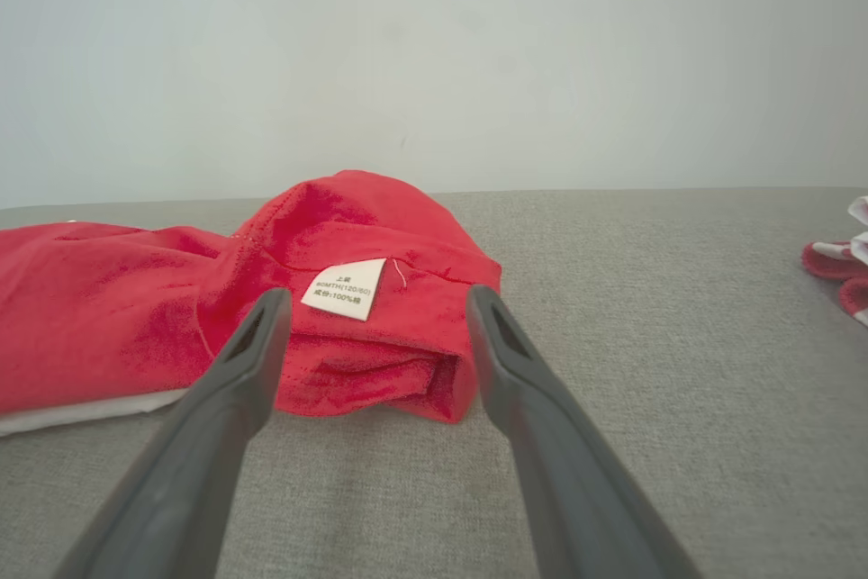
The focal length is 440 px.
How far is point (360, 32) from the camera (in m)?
0.488
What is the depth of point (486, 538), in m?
0.148
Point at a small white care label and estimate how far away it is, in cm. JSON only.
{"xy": [345, 288], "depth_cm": 17.3}
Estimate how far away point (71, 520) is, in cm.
16.4
